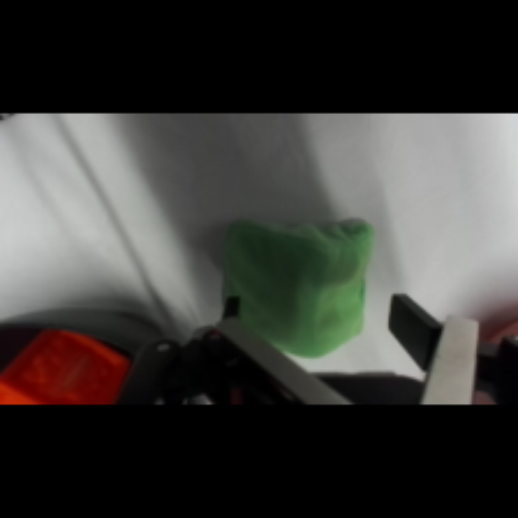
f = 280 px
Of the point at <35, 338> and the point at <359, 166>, the point at <359, 166> is lower.
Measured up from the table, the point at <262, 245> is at 3 cm.
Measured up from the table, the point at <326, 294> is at 4 cm.
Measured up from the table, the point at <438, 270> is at 0 cm.
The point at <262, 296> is 3 cm above the table.
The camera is 19 cm above the table.
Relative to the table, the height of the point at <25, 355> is 4 cm.
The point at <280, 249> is 4 cm above the table.
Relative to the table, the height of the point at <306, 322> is 4 cm.
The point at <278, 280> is 4 cm above the table.
